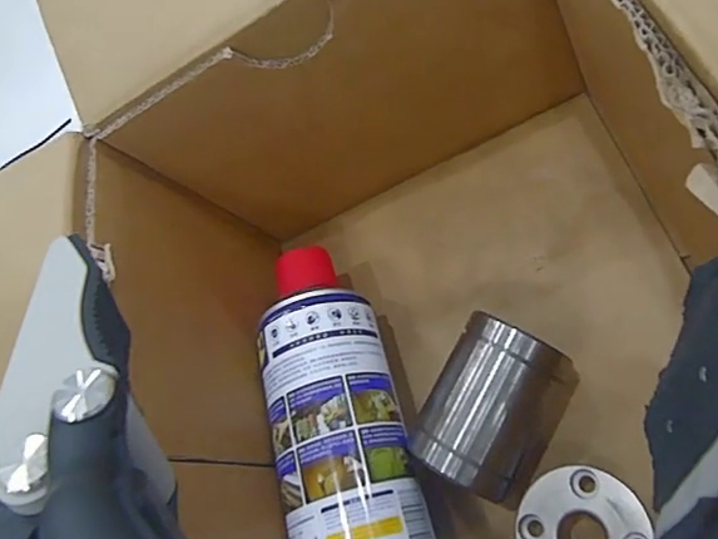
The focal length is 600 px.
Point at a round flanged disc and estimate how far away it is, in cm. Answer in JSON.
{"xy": [584, 522], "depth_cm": 25.3}
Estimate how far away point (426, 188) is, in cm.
36.9
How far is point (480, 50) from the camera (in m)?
0.30
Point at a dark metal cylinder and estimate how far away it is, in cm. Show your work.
Pixel: (489, 405)
Edges: (454, 487), (529, 333)
Size in the image = √((529 − 454)² + (487 − 333)²) = 171 px
Real size ≈ 7.2 cm
Depth = focal length × real size ÷ size in the image = 600 × 7.2 ÷ 171 = 25.3 cm
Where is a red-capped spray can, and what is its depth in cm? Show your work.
Pixel: (352, 420)
Edges: (272, 448), (402, 413)
Size in the image = √((402 − 272)² + (448 − 413)²) = 135 px
Real size ≈ 6.2 cm
Depth = focal length × real size ÷ size in the image = 600 × 6.2 ÷ 135 = 27.6 cm
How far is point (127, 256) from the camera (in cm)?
26.7
